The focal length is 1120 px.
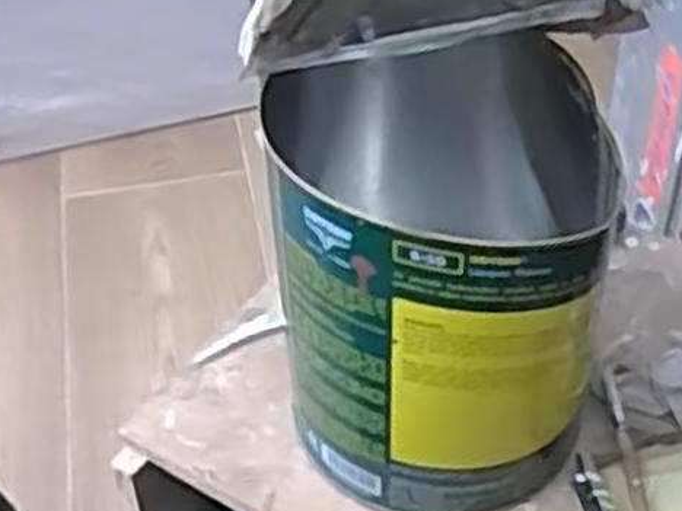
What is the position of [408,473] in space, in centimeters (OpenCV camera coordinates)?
(3.4, 10.8, 55.5)

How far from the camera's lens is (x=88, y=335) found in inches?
42.21

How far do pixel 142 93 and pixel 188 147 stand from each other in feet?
0.253

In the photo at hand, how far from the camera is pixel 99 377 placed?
1042 mm

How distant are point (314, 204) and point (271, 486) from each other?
0.649 feet

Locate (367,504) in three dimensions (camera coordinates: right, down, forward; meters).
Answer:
(0.014, 0.129, 0.584)

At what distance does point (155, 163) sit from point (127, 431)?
65.4 centimetres

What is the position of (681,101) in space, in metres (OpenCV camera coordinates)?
(0.240, -0.109, 0.776)

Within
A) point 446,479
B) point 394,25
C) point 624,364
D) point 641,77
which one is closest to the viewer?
point 394,25

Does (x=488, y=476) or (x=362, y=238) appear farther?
(x=488, y=476)

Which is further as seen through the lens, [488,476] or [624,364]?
[624,364]

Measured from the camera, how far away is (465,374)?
49.6 cm

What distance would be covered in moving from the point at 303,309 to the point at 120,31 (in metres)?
0.725

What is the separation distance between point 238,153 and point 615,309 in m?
0.674

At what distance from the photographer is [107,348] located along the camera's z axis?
1061mm

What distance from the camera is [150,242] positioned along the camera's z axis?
3.793 feet

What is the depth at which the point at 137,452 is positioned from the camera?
24.64 inches

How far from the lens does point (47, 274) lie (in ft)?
3.741

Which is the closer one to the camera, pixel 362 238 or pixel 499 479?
pixel 362 238

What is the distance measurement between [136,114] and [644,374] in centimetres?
76.2

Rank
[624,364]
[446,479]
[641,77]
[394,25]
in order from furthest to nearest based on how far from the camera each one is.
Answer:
1. [641,77]
2. [624,364]
3. [446,479]
4. [394,25]

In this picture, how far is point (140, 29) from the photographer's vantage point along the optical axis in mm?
1180

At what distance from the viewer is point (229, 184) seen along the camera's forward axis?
1206 millimetres
